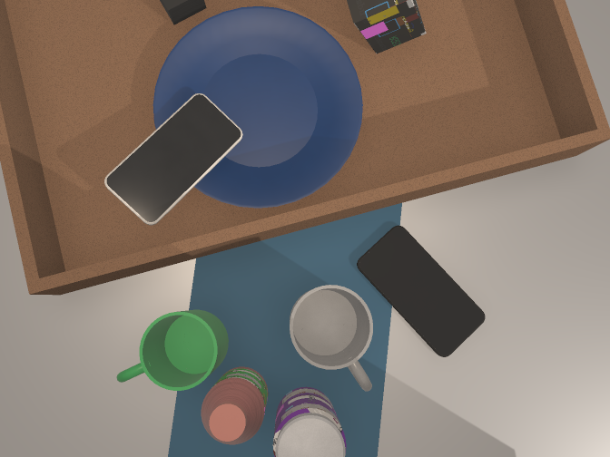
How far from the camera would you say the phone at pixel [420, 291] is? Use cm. 62.2
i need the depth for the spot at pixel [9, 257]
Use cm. 62.2
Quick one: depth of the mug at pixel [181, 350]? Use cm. 61.1
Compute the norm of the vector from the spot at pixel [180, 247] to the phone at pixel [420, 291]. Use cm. 26.2
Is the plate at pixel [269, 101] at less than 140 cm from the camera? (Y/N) Y
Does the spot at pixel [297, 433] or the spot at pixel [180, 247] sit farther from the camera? spot at pixel [180, 247]
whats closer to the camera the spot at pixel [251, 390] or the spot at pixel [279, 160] spot at pixel [251, 390]
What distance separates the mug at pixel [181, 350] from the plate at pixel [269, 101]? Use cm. 29.3
